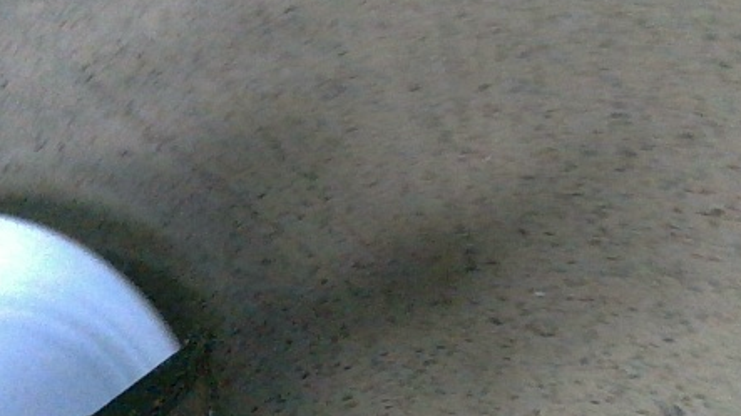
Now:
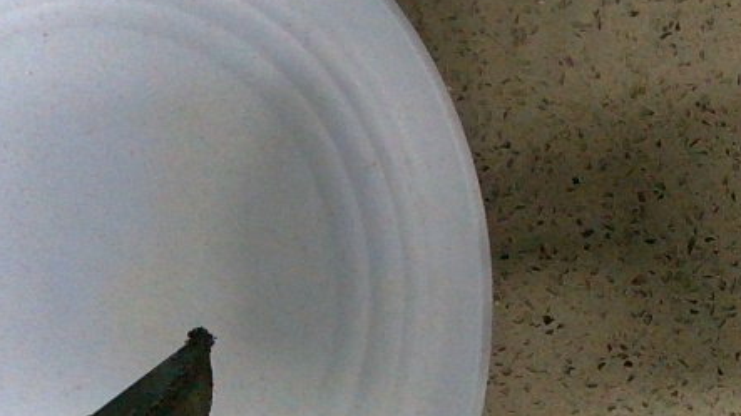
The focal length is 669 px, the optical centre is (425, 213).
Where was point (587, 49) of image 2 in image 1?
[276, 254]
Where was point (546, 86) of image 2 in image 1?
[255, 286]
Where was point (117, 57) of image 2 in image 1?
out of view
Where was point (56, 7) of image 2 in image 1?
out of view
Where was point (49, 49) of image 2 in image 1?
out of view
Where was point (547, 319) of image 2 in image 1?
out of view
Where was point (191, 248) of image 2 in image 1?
out of view
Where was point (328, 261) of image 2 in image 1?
out of view
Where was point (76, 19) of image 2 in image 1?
out of view
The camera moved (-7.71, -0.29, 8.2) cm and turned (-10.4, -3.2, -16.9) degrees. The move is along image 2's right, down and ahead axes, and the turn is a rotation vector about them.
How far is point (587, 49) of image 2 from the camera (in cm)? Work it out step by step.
Match in image 1: (276, 254)
Lens distortion: small
Without the rotation = (276, 254) rotated by (10.4, 3.2, 16.9) degrees = (325, 94)
Parallax in x = 325 − 587 = -262 px
Pixels from centre = 325 − 425 = -100 px
Depth = (focal length × move right − pixels from centre × move ahead) / parallax = (669 × (-7.71) − (-100) × 8.2) / (-262) = (-5157.99 − (-820)) / (-262) = -4337.99 / (-262) = 16.6 cm
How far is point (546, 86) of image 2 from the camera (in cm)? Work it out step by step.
Match in image 1: (255, 286)
Lens distortion: small
Without the rotation = (255, 286) rotated by (10.4, 3.2, 16.9) degrees = (297, 119)
Parallax in x = 297 − 546 = -249 px
Pixels from centre = 297 − 425 = -128 px
Depth = (focal length × move right − pixels from centre × move ahead) / parallax = (669 × (-7.71) − (-128) × 8.2) / (-249) = (-5157.99 − (-1049.6)) / (-249) = -4108.39 / (-249) = 16.5 cm
